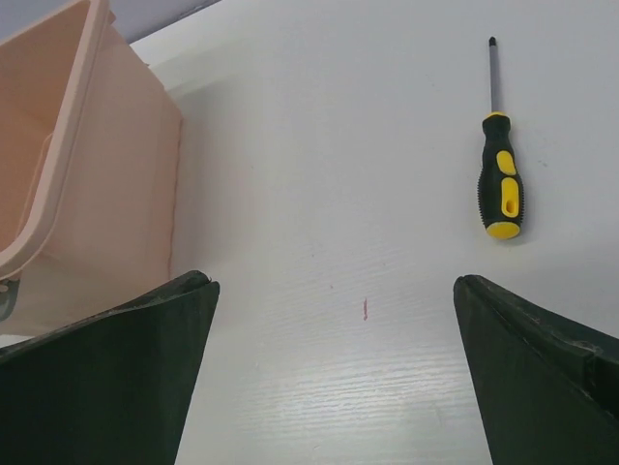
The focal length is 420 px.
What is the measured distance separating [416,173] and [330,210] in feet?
0.247

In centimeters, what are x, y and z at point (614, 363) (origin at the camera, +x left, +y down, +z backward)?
(-5.0, 2.1, -6.4)

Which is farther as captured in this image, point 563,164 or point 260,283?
point 260,283

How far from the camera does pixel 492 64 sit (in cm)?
33.8

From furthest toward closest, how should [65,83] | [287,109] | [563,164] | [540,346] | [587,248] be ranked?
1. [65,83]
2. [287,109]
3. [563,164]
4. [587,248]
5. [540,346]

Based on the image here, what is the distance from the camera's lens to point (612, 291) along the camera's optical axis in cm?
23.1

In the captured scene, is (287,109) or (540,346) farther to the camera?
(287,109)

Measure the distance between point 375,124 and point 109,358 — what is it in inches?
12.48

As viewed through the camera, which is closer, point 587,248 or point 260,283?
point 587,248

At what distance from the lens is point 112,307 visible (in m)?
0.354

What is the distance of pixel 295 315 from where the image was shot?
316 millimetres

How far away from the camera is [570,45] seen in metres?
0.317

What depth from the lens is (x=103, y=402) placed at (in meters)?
0.084

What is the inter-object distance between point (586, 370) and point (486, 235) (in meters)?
0.225

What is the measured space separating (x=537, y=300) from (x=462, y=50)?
0.767 ft

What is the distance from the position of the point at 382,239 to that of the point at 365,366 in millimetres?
93

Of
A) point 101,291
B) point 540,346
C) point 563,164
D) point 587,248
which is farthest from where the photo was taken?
point 101,291

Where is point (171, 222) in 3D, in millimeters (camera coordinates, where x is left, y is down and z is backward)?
(130, -10, -409)

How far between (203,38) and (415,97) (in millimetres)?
315

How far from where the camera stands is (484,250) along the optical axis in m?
0.274

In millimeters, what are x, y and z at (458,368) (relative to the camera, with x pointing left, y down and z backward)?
(-93, 84, -251)

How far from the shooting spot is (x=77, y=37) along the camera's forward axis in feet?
1.402

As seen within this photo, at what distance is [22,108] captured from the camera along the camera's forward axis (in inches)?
19.15
